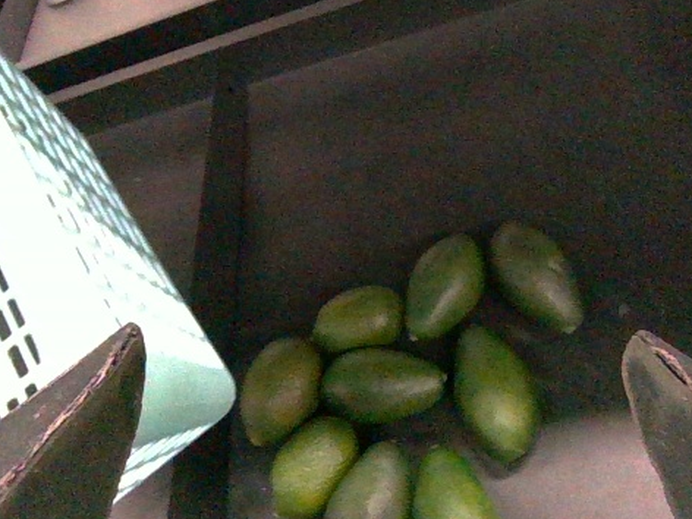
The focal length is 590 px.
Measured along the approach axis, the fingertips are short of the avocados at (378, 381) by 0.251 m.
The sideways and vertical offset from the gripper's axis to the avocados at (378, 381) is 0.024 m to the right and 0.265 m down.
